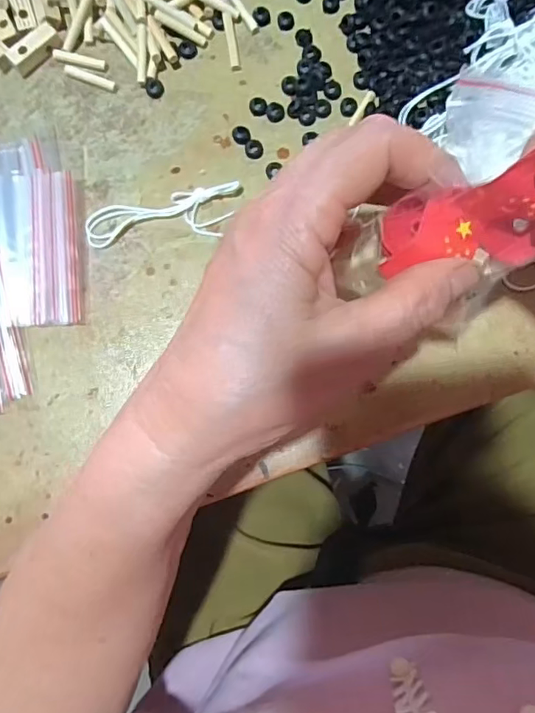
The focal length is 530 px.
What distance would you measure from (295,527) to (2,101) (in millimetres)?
348

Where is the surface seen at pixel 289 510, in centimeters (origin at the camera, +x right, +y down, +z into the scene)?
(1.8, 12.1, 41.5)

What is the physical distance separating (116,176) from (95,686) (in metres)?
0.254

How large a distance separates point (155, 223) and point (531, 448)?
0.310 metres

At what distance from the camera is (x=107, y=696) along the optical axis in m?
0.241

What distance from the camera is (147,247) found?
291 mm

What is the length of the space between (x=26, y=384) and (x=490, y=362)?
0.246 m

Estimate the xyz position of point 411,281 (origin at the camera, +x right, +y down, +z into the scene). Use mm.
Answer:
(50, -26, 183)

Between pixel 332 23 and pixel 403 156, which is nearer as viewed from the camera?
pixel 403 156

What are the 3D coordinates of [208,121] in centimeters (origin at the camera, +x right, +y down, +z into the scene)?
(-3.3, -13.3, 29.9)

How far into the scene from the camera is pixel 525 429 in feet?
1.289

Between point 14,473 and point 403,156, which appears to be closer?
point 403,156

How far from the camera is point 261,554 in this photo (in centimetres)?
38.9

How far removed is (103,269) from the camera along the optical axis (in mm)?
290

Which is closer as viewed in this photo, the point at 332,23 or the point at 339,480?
the point at 332,23

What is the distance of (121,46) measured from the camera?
29.7cm

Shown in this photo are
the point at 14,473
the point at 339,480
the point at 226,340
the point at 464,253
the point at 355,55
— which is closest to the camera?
the point at 226,340

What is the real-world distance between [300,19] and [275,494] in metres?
0.321

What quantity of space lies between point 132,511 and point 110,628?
72 mm

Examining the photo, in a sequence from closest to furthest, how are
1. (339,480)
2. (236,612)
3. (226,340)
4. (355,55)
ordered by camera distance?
(226,340) → (355,55) → (236,612) → (339,480)

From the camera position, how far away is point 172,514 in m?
0.183

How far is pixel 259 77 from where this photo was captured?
0.996 ft

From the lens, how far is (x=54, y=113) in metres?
0.299
